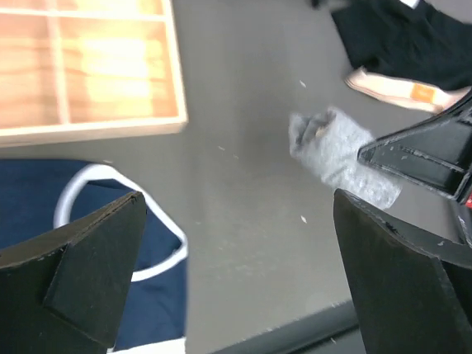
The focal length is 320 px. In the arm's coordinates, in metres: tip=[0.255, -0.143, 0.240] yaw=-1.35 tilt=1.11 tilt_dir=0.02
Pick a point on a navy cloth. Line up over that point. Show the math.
Navy cloth: pixel (25, 188)
Spot straight below the gripper: (161, 211)
Offset right in the picture ≈ -0.132 m
Offset up in the picture ≈ 0.019 m
Picture right, in the arm's axes = (cos(yaw), sin(yaw)) = (cos(-1.35), sin(-1.35)) = (0.219, -0.976)
Picture up, in the arm's axes = (-sin(yaw), cos(yaw)) = (0.976, 0.219)
Move = offset right * picture right + offset up * picture up = -0.132 * (0.219, -0.976) + 0.019 * (0.976, 0.219) = (-0.010, 0.133) m
Goal = tip + move = (0.255, -0.143) + (-0.010, 0.133) = (0.245, -0.010) m
Length of the move = sqrt((-0.010)^2 + 0.133^2) = 0.133 m
Lined up to begin with (within 0.02 m)? 0.133 >= 0.02, so no
